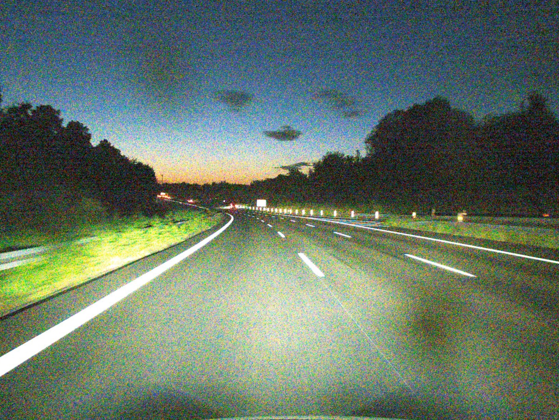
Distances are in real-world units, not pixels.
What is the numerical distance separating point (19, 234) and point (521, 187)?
4803 centimetres

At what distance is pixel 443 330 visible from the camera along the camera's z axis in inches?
288

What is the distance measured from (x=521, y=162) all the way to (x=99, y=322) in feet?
161

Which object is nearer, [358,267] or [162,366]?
[162,366]

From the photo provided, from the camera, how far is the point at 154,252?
19825mm

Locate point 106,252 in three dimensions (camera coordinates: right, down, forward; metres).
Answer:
(-4.60, 1.07, 15.05)

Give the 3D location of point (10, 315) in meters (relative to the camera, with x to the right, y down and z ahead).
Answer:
(-4.00, 1.49, 8.42)

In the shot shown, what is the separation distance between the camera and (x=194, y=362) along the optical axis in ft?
18.5

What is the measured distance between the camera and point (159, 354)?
5911 mm

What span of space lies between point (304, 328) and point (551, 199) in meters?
46.6

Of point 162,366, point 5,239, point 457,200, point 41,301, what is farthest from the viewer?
point 457,200

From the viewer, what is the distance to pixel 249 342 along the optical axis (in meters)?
6.50

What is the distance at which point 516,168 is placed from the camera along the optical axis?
5090 centimetres

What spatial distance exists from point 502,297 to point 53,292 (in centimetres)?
828

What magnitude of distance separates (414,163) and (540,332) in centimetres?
6672

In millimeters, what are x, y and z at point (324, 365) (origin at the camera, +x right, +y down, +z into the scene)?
(450, 1479, 5660)

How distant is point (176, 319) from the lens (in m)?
7.80

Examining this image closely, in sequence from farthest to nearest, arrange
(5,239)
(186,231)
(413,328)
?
(186,231), (5,239), (413,328)

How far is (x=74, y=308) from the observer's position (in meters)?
8.52

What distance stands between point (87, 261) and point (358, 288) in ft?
21.5

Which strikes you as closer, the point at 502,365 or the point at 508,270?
the point at 502,365

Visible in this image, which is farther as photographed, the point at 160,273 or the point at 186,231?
the point at 186,231

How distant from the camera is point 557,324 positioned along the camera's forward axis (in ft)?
25.4
